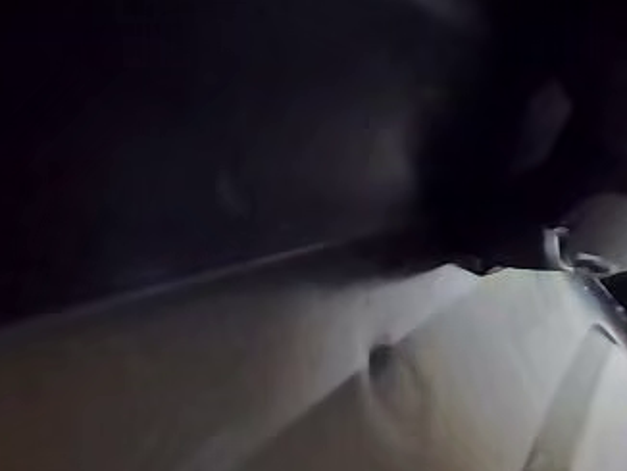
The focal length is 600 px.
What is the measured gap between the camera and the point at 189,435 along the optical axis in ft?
0.226

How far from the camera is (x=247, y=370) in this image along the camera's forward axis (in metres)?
0.081

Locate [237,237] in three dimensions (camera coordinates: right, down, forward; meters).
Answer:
(-0.011, 0.000, 0.088)

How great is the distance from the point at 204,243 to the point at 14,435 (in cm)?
3.6

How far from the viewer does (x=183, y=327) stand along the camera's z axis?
0.254 ft

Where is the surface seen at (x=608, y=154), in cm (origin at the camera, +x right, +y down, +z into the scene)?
(4.5, -1.2, 10.1)

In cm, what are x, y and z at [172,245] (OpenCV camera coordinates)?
(-1.9, 0.1, 7.8)

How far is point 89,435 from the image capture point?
2.35 inches

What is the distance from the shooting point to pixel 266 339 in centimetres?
8.7

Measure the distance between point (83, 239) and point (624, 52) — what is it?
72mm

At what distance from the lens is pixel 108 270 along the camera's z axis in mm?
71

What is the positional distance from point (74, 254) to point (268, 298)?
3.2 cm

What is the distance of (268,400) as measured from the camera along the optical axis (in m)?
0.081

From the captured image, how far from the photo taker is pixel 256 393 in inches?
3.17

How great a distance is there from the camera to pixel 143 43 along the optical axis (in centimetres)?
7.7
